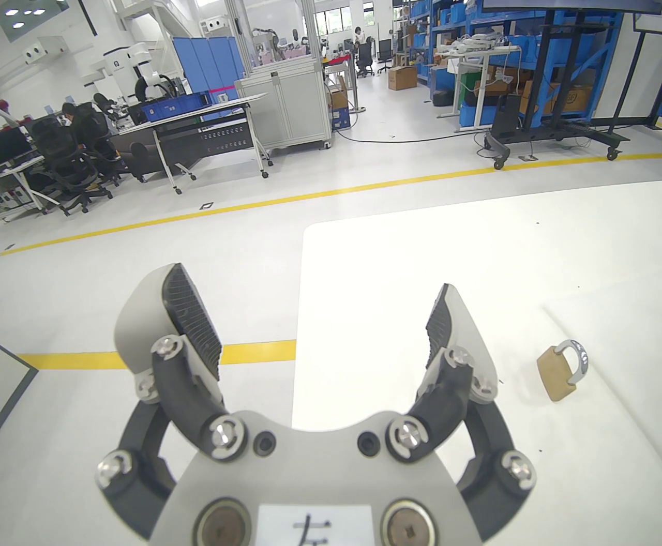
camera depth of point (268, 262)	165.8 centimetres
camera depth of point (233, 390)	106.5 centimetres
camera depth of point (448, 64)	307.7 centimetres
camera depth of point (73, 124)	276.0 centimetres
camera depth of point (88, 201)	318.0 centimetres
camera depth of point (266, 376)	109.1 centimetres
